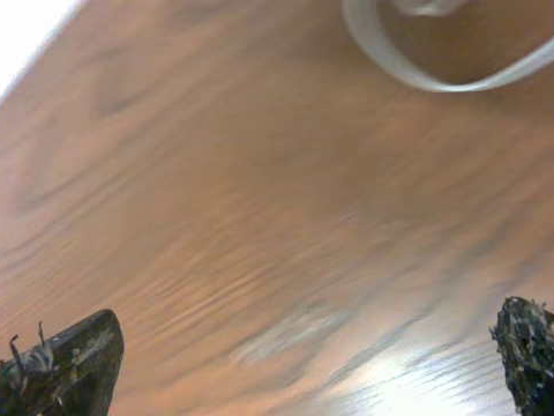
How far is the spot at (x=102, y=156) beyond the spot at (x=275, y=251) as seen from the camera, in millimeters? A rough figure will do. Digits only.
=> 62
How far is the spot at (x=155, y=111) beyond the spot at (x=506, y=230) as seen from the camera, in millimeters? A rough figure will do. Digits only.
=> 93
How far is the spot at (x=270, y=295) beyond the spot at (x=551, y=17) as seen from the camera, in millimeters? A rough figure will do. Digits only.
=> 77
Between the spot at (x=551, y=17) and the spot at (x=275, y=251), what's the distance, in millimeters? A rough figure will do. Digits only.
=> 186
